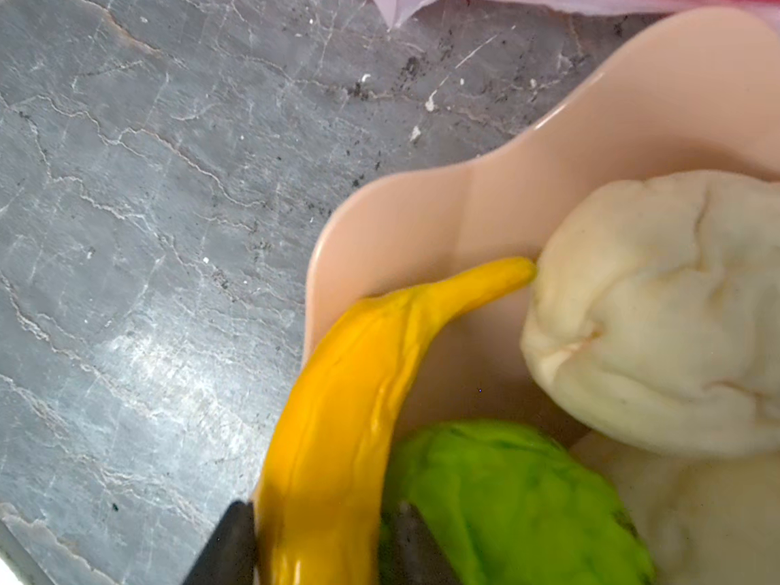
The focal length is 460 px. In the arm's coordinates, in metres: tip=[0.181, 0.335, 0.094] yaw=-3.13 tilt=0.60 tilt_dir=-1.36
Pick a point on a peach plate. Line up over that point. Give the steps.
Peach plate: at (689, 86)
Spot straight below the gripper: (318, 523)
Gap right in the image ≈ 0.093 m
Gap up in the image ≈ 0.094 m
Image right, in the arm's axes = (cos(yaw), sin(yaw)) = (cos(-3.13), sin(-3.13)) = (-1.000, -0.012)
Image up, in the arm's axes = (-sin(yaw), cos(yaw)) = (0.012, -1.000)
Move = gap right * image right + gap up * image up = 0.093 * (-1.000, -0.012) + 0.094 * (0.012, -1.000) = (-0.092, -0.095) m
Target = tip + move = (0.181, 0.335) + (-0.092, -0.095) = (0.089, 0.240) m
Distance to move = sqrt((-0.092)^2 + (-0.095)^2) = 0.132 m
Lined up before the move (within 0.02 m)? 0.132 >= 0.02, so no
